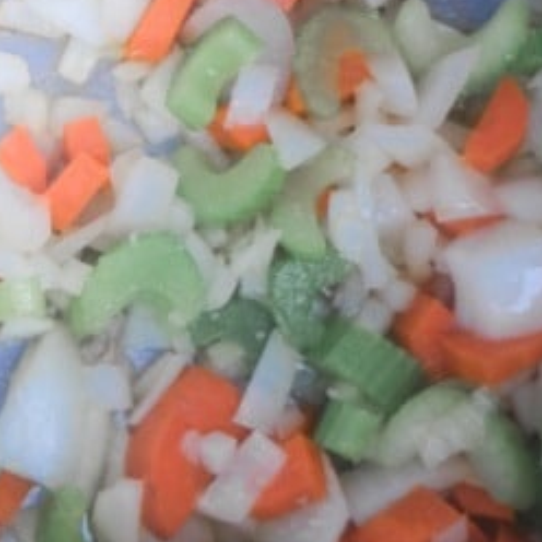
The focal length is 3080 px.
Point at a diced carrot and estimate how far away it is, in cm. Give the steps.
Position in the image: (173, 444)
Endpoints: (151, 529), (204, 366)
Size in the image = √((204 - 151)² + (529 - 366)²) = 171 px
True size ≈ 2.7 cm
Distance from the camera = focal length · true size / size in the image = 3080 · 2.7 / 171 = 48.6 cm
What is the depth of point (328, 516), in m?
0.480
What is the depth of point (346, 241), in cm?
48.8
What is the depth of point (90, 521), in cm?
48.6
